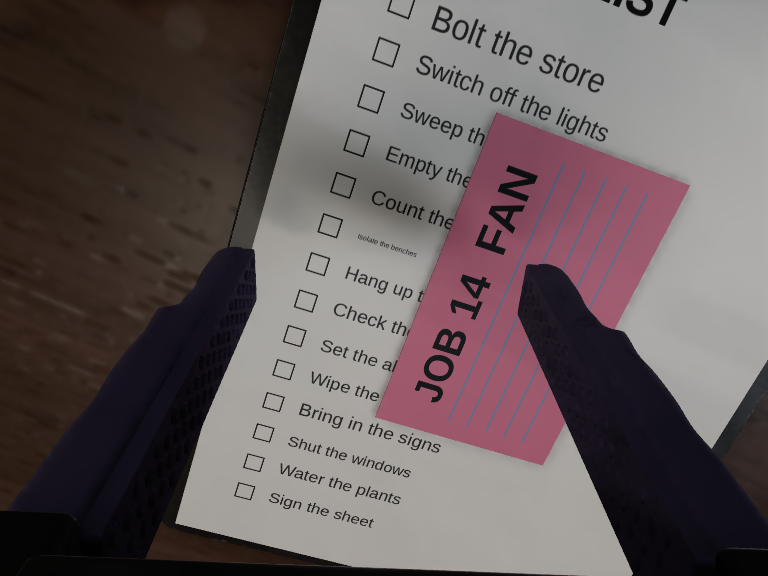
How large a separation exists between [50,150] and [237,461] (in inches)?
5.52

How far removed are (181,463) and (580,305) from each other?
0.323 ft

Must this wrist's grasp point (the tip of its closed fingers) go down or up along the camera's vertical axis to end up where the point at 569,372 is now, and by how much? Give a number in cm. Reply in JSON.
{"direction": "down", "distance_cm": 2.0}

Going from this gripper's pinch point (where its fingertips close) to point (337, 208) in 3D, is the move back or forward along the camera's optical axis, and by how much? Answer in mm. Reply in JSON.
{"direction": "forward", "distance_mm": 38}

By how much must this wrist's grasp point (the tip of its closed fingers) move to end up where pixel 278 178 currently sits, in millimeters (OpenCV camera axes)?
(-39, -37, 34)

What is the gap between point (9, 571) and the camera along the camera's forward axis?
65 millimetres

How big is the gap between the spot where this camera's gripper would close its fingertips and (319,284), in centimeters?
5.4

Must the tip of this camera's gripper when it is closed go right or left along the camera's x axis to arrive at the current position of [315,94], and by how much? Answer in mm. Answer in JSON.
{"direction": "left", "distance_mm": 25}

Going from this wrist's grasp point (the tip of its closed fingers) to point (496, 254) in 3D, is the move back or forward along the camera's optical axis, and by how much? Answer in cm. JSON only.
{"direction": "forward", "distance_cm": 4.4}

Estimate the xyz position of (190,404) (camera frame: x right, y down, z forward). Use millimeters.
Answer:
(-37, 22, 108)

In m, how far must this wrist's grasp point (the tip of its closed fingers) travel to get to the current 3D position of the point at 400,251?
0.046

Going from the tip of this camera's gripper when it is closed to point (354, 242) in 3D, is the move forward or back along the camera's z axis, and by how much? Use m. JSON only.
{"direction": "forward", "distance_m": 0.043}

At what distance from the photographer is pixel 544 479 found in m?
0.250

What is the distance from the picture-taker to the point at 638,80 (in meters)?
0.194

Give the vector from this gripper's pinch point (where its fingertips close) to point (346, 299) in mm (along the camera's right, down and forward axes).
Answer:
(-16, 6, 50)

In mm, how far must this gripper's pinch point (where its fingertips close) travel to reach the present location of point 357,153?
56

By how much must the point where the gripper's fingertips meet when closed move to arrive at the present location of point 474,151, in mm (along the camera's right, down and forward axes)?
(30, -46, 33)

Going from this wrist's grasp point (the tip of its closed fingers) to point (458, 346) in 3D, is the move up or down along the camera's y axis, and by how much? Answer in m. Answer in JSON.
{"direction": "down", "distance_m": 0.025}

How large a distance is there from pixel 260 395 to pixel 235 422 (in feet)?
0.055

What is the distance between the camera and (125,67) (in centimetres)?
19.3
